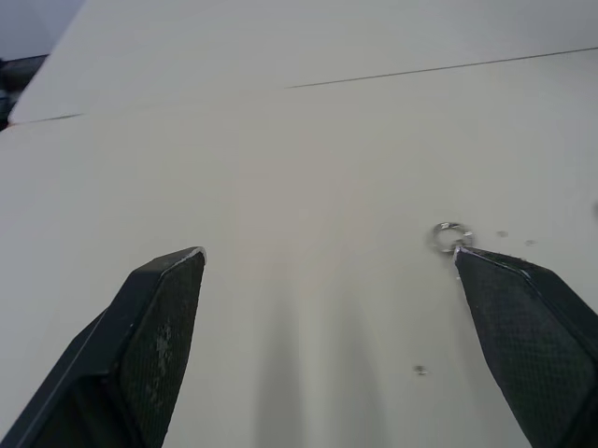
Q1. Compute the depth of pixel (x=320, y=402) in camera coordinates. Use cm. Reply in plain English.
A1. From the lens, pixel (x=320, y=402) is about 14.2 cm away.

Q2. What's the z-distance of pixel (x=174, y=389) from the camera? Use cm. Reply in plain English.
A2. Pixel (x=174, y=389) appears at a camera distance of 7.5 cm.

Q3. closest to cam between pixel (x=288, y=262) and pixel (x=323, y=364)? Reply in plain English.
A3. Checking pixel (x=288, y=262) against pixel (x=323, y=364), the one with less depth is pixel (x=323, y=364).

Q4. From the camera's point of view, is pixel (x=294, y=352) more than 20 cm away? (yes/no)
A4. No

Q5. How far does pixel (x=242, y=400) lie from the point of view of this shot? Use cm. Reply in plain English.
A5. The range from the camera to pixel (x=242, y=400) is 14.3 cm.

Q6. How far off is pixel (x=284, y=276) from whoever took this picture? Use cm. Reply in plain English.
A6. Measured from the camera, pixel (x=284, y=276) is 17.7 cm away.

